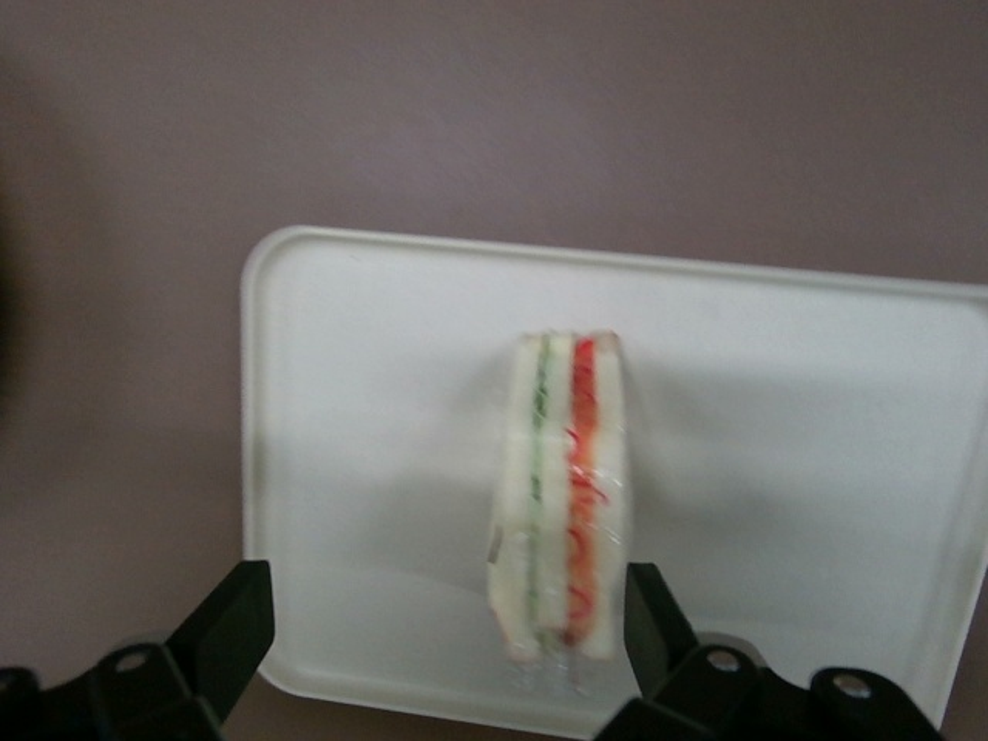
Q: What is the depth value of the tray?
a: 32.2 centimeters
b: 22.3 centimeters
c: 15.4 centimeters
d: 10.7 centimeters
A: a
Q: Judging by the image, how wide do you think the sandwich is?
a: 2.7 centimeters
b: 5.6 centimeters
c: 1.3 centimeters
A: b
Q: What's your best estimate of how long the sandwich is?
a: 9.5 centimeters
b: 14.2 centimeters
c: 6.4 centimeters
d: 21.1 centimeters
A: b
